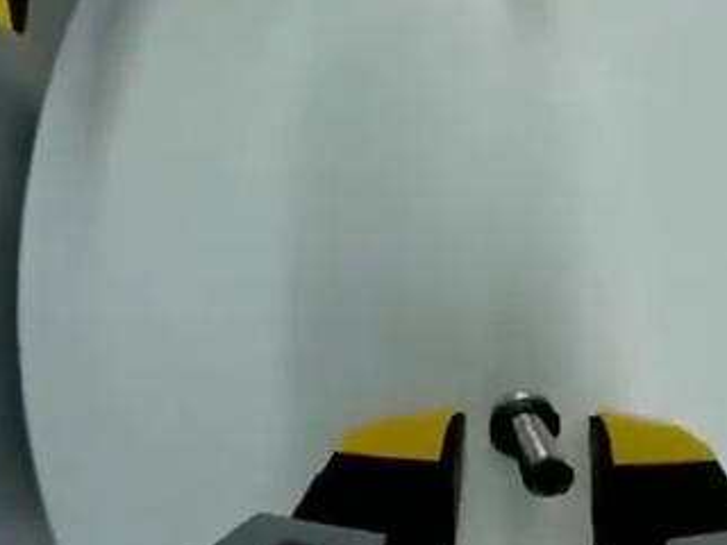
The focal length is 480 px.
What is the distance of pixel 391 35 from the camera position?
0.524 ft

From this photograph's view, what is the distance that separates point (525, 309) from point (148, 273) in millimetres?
135

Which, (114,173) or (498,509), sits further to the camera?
(114,173)

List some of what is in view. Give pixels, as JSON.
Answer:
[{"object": "small bolt", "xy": [530, 448]}]

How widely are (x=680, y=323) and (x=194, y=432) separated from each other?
16.7cm

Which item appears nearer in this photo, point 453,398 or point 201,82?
point 453,398

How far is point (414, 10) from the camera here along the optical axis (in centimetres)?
15.9

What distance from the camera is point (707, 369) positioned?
12.1cm

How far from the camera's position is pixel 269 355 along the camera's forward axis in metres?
0.155

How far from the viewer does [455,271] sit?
0.144 metres

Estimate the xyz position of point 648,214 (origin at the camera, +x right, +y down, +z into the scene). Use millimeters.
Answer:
(89, -17, 132)

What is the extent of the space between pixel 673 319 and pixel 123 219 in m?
0.202

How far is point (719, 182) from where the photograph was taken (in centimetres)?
12.6

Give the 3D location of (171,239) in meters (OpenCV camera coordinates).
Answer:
(-0.072, -0.010, 0.170)

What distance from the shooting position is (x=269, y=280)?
0.519 ft

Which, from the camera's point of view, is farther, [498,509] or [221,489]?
[221,489]

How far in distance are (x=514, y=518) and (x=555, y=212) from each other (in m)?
0.098

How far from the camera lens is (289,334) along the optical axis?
15.4cm
